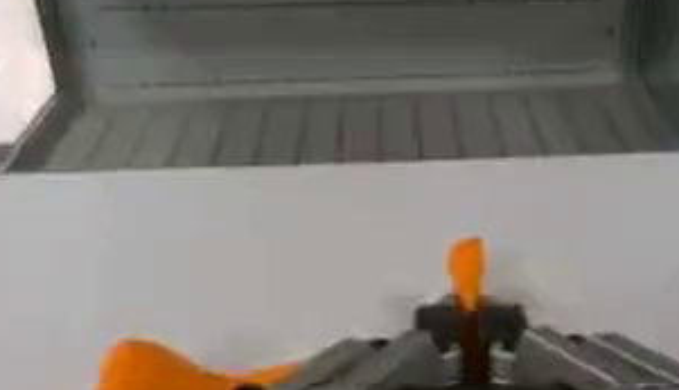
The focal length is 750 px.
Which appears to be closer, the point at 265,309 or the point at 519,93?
the point at 265,309

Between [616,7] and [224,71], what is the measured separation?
63.9cm

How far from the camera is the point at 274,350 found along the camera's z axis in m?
0.22

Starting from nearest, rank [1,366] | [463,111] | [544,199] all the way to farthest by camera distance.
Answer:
[1,366] → [544,199] → [463,111]

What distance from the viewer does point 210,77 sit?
1.25 meters

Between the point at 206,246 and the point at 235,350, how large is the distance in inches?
1.93

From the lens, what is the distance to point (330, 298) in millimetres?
232

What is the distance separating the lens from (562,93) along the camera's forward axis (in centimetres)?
117.8

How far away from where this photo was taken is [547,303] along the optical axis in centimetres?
22.3

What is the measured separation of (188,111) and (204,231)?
0.97 metres

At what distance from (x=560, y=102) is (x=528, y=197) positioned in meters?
0.94

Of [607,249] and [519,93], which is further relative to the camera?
[519,93]

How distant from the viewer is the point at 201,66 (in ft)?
4.08

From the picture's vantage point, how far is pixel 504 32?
116.9 centimetres

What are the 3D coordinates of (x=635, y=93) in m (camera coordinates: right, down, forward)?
(0.474, -0.162, 1.141)

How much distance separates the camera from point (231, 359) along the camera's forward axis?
21.6 centimetres

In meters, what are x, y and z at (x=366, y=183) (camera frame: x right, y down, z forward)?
(0.011, -0.004, 0.281)

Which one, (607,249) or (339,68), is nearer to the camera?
(607,249)

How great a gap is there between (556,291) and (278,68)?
1.05 metres

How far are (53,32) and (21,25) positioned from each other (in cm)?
7.1

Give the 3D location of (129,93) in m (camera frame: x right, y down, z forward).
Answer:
(-0.331, -0.164, 1.257)

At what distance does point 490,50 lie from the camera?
1189mm

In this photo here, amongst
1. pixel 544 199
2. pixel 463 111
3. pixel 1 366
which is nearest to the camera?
pixel 1 366
